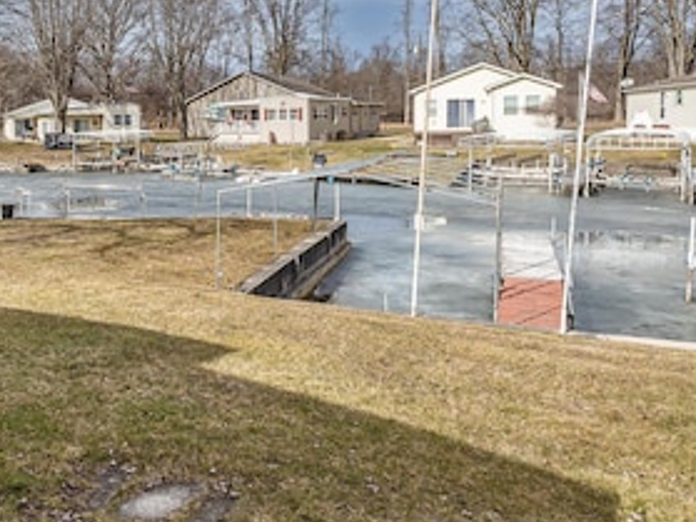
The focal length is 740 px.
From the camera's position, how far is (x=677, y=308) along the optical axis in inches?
566

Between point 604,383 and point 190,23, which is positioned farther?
point 190,23

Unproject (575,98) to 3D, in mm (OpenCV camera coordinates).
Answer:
(13743, -10478, 49451)

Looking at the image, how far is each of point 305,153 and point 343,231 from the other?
26.2 m

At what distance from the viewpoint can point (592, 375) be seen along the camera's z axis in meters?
7.03

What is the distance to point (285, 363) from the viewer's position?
6409mm

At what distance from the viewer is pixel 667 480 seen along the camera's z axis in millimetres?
4962

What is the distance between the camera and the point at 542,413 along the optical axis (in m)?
5.90

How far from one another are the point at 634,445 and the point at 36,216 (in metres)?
19.1

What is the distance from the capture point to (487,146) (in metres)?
37.9

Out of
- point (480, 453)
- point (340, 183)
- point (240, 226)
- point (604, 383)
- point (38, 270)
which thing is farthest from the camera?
point (340, 183)

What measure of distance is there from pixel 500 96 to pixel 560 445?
4465 centimetres

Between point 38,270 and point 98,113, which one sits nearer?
point 38,270

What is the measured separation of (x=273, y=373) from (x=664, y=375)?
137 inches

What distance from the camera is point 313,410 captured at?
538 cm

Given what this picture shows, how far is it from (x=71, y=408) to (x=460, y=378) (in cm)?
323

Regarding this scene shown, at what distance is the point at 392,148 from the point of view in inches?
1805

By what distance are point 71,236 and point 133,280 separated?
13.9 ft

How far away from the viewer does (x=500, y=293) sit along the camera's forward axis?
12804 mm

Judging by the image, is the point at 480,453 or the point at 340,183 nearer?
the point at 480,453

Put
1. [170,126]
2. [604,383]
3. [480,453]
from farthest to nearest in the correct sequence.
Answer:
[170,126] → [604,383] → [480,453]

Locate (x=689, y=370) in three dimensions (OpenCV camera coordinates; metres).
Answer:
(2.97, 0.92, 7.71)

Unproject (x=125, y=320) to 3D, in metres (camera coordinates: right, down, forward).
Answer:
(-2.26, 0.61, 7.27)
